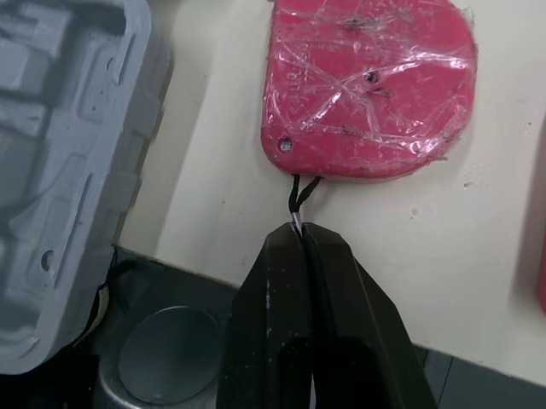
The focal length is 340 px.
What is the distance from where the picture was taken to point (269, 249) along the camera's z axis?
0.081 m

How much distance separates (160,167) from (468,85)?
97mm

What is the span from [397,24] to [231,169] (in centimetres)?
6.6

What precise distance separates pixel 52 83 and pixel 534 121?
15.6 centimetres

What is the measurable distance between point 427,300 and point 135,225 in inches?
3.85

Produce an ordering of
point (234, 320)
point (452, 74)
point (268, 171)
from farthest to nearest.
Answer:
point (268, 171) > point (452, 74) > point (234, 320)

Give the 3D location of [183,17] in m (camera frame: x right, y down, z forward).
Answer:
(-0.031, -0.067, 0.116)

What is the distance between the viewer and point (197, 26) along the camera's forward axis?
0.379ft

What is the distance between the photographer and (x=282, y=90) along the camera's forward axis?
0.309 ft

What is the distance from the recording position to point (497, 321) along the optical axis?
0.098 metres

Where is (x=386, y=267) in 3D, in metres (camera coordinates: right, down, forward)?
(0.036, 0.018, 0.103)

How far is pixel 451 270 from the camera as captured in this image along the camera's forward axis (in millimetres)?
101

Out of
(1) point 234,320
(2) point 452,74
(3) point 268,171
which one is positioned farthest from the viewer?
(3) point 268,171

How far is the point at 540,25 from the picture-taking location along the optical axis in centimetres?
10.3

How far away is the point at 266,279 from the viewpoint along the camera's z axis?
0.068 meters

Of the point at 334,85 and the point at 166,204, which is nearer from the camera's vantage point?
the point at 334,85

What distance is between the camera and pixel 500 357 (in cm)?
9.8

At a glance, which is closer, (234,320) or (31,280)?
(234,320)

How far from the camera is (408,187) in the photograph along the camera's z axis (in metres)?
0.105

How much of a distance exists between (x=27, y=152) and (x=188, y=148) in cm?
5.4

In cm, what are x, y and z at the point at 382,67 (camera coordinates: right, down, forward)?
(3.1, -3.9, 9.1)
